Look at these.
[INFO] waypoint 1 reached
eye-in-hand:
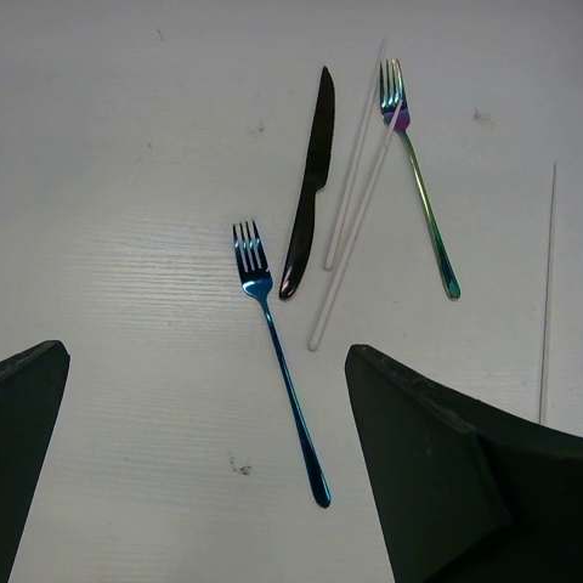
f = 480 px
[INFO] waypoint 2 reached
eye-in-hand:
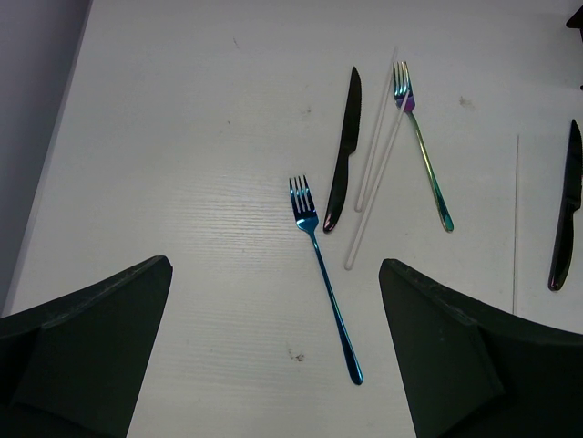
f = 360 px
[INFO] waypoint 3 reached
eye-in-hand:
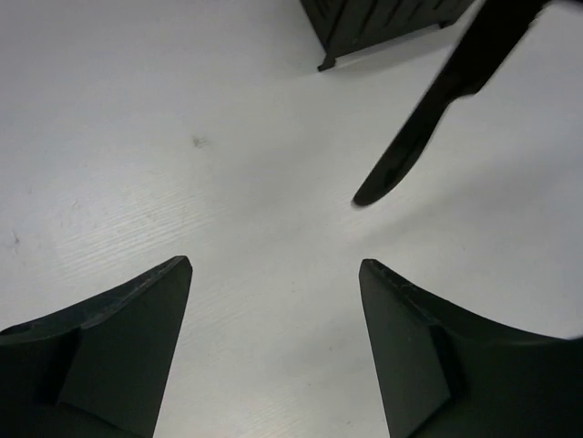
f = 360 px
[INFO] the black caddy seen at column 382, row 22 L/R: right
